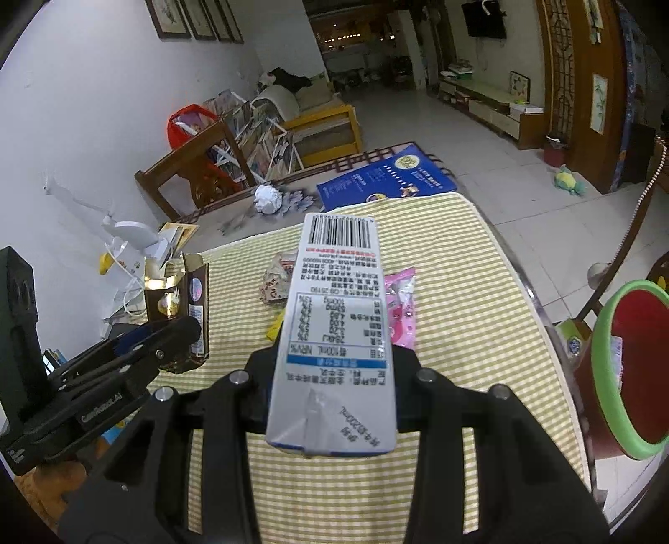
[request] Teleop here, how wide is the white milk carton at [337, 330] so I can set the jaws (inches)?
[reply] 1.5 in.
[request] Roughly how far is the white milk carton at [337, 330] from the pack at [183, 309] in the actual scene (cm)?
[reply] 13.2 cm.
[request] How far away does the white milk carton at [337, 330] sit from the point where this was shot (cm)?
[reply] 8.6 cm.
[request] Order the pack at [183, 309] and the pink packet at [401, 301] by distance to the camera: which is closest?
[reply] The pack.
